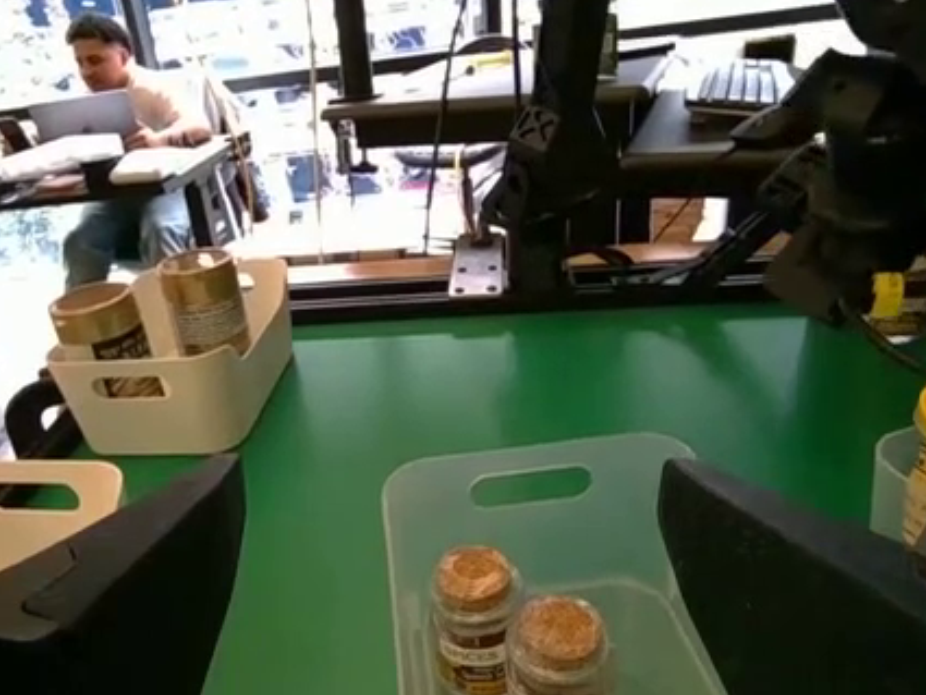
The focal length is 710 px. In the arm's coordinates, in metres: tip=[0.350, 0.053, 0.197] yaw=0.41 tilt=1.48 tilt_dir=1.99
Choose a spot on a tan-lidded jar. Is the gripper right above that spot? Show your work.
Tan-lidded jar: pixel (476, 589)
Going straight down, the gripper lands: below the image
Offset right in the image ≈ 0.013 m
Offset up in the image ≈ 0.121 m
Image right, in the arm's axes = (cos(yaw), sin(yaw)) = (cos(0.41), sin(0.41)) = (0.917, 0.399)
Image up, in the arm's axes = (-sin(yaw), cos(yaw)) = (-0.399, 0.917)
Move = offset right × image right + offset up × image up = 0.013 × (0.917, 0.399) + 0.121 × (-0.399, 0.917) = (-0.036, 0.116) m
Target = tip + move = (0.350, 0.053) + (-0.036, 0.116) = (0.314, 0.169) m
Length of the move = √((-0.036)² + 0.116²) = 0.121 m
Lined up (within 0.02 m)? 0.121 ≥ 0.02, so no
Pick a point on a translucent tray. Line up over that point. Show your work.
Translucent tray: pixel (582, 541)
Going straight down, the gripper lands: below the image
Offset right in the image ≈ 0.072 m
Offset up in the image ≈ 0.183 m
Image right, in the arm's axes = (cos(yaw), sin(yaw)) = (cos(0.41), sin(0.41)) = (0.917, 0.399)
Image up, in the arm's axes = (-sin(yaw), cos(yaw)) = (-0.399, 0.917)
Move = offset right × image right + offset up × image up = 0.072 × (0.917, 0.399) + 0.183 × (-0.399, 0.917) = (-0.007, 0.197) m
Target = tip + move = (0.350, 0.053) + (-0.007, 0.197) = (0.343, 0.250) m
Length of the move = √((-0.007)² + 0.197²) = 0.197 m
Lined up to begin with (within 0.02 m)? 0.197 ≥ 0.02, so no
